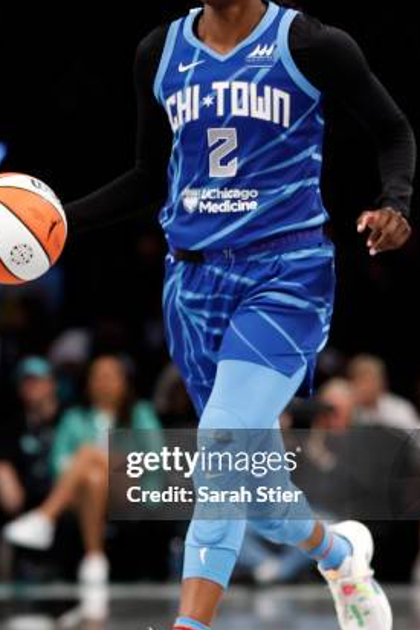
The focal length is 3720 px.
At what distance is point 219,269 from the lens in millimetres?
9047

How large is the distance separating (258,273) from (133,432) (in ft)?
28.0

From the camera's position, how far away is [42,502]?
67.0 ft

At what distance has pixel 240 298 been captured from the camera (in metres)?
9.07

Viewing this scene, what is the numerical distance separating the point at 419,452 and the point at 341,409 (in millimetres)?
524

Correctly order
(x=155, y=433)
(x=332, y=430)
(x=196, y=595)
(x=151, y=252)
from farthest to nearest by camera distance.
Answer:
1. (x=151, y=252)
2. (x=332, y=430)
3. (x=155, y=433)
4. (x=196, y=595)

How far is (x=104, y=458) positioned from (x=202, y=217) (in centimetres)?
1075

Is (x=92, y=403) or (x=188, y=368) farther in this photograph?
(x=92, y=403)

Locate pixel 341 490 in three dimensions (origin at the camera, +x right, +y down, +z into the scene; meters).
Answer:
(0.68, 0.91, 19.29)

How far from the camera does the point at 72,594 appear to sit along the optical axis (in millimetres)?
19462

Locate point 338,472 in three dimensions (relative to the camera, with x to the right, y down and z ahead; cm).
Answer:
(67, 83, 1957)

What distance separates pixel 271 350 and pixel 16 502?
37.6ft

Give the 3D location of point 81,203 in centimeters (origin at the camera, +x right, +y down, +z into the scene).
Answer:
(-33, -29, 969)

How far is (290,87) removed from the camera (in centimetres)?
896

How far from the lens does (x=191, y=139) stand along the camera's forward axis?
29.7 feet

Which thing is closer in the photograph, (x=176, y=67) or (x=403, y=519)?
(x=176, y=67)

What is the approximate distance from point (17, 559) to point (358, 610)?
10568 mm

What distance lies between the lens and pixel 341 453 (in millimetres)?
19521

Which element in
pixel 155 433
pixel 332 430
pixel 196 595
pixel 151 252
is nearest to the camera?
pixel 196 595

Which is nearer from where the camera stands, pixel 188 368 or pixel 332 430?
pixel 188 368

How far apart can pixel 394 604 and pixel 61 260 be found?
8229mm

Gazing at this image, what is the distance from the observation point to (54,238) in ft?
30.0

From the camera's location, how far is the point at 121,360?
65.5 ft
